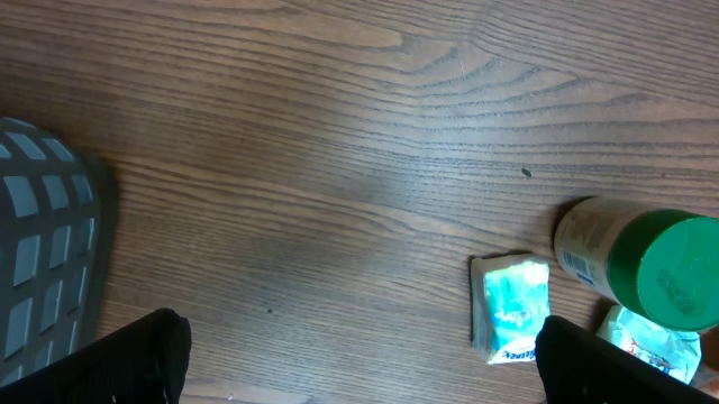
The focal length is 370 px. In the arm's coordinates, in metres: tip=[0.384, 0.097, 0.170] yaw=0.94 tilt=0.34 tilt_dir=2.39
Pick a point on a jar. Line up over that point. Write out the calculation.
Jar: pixel (637, 248)
Spot straight below the gripper: (349, 220)
Error right in the image: about 0.158 m
Error up in the image: about -0.002 m
Image right, in the arm's axes = (cos(yaw), sin(yaw)) = (cos(0.94), sin(0.94)) = (0.590, 0.808)
Image up, in the arm's axes = (-sin(yaw), cos(yaw)) = (-0.808, 0.590)
Move = error right * image right + error up * image up = 0.158 * (0.590, 0.808) + (-0.002) * (-0.808, 0.590) = (0.095, 0.126) m
New position = tip + move = (0.384, 0.097) + (0.095, 0.126) = (0.479, 0.223) m
Distance to move = sqrt(0.095^2 + 0.126^2) = 0.158 m
Lined up before the move (within 0.02 m)? 0.158 >= 0.02, so no
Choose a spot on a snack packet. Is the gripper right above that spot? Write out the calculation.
Snack packet: pixel (510, 278)
Spot straight below the gripper: (349, 220)
Error right in the image: about 0.110 m
Error up in the image: about -0.036 m
Image right, in the arm's axes = (cos(yaw), sin(yaw)) = (cos(0.94), sin(0.94)) = (0.590, 0.808)
Image up, in the arm's axes = (-sin(yaw), cos(yaw)) = (-0.808, 0.590)
Move = error right * image right + error up * image up = 0.110 * (0.590, 0.808) + (-0.036) * (-0.808, 0.590) = (0.094, 0.068) m
New position = tip + move = (0.384, 0.097) + (0.094, 0.068) = (0.478, 0.165) m
Distance to move = sqrt(0.094^2 + 0.068^2) = 0.116 m
Lined up (within 0.02 m)? 0.116 >= 0.02, so no
